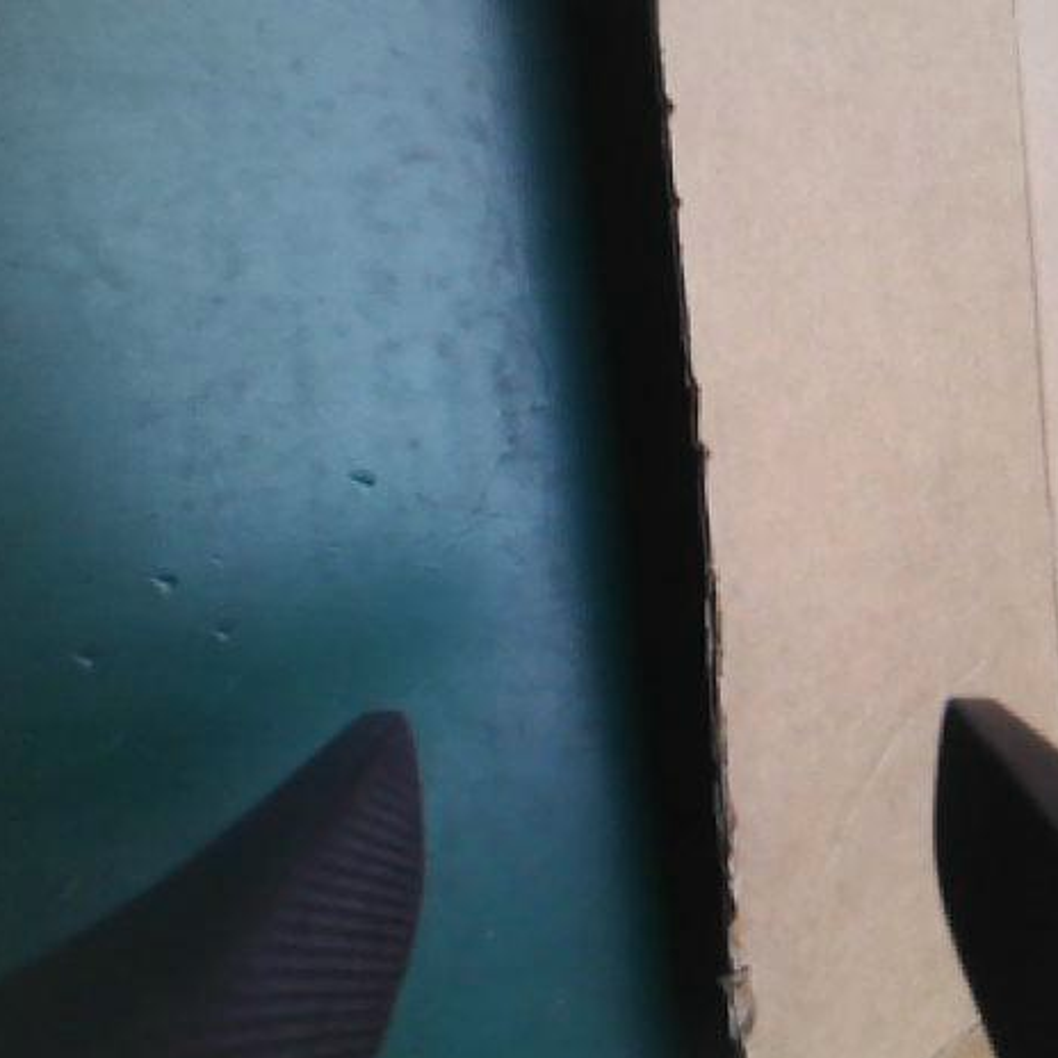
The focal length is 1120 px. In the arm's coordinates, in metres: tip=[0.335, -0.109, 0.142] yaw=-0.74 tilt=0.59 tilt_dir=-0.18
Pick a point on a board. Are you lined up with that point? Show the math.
Board: pixel (906, 457)
Spot straight below the gripper: (462, 669)
Offset right in the image ≈ 0.082 m
Offset up in the image ≈ 0.032 m
Image right, in the arm's axes = (cos(yaw), sin(yaw)) = (cos(-0.74), sin(-0.74)) = (0.738, -0.674)
Image up, in the arm's axes = (-sin(yaw), cos(yaw)) = (0.674, 0.738)
Move = offset right × image right + offset up × image up = 0.082 × (0.738, -0.674) + 0.032 × (0.674, 0.738) = (0.082, -0.032) m
New position = tip + move = (0.335, -0.109) + (0.082, -0.032) = (0.417, -0.141) m
Distance to move = √(0.082² + (-0.032)²) = 0.088 m
Lined up (within 0.02 m)? 0.088 ≥ 0.02, so no
